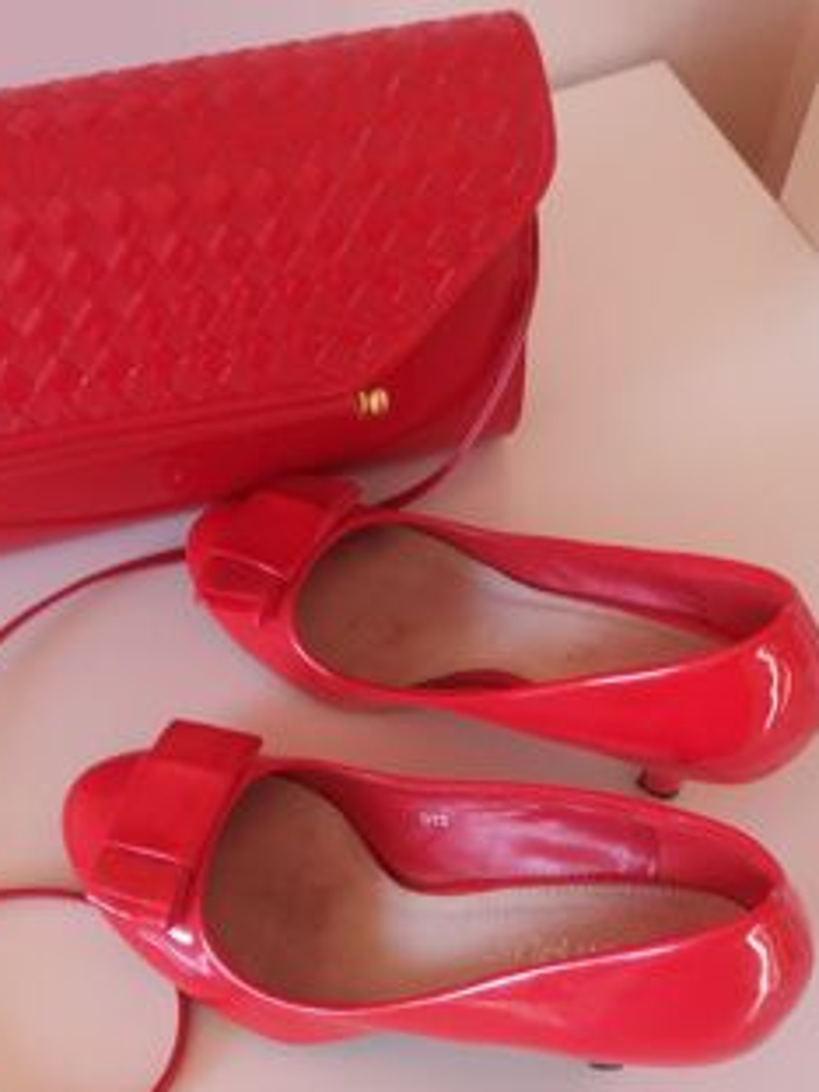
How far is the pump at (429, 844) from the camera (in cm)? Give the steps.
Opposite edges: (61, 838), (810, 970)
Actual size: about 20.8 cm
Apparent size = sqrt((810 - 61)^2 + (970 - 838)^2) = 761 px
Focal length: about 1360 px
Distance from the camera = focal length * actual size / apparent size = 1360 * 20.8 / 761 = 37.2 cm
